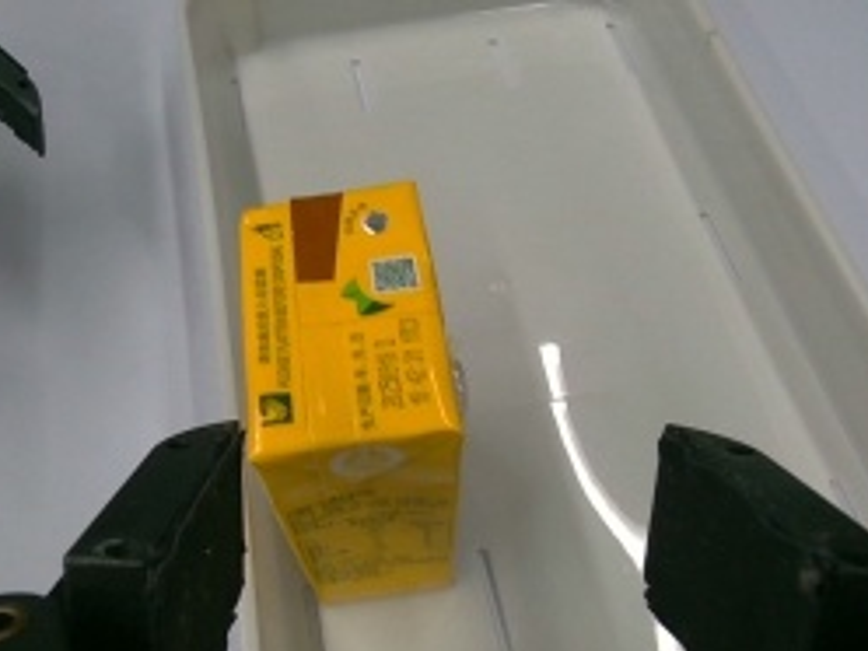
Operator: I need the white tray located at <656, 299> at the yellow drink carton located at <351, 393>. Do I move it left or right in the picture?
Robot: left
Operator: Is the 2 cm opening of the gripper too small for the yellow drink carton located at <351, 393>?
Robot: Yes.
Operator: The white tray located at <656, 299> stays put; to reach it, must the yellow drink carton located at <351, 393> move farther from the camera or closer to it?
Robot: farther
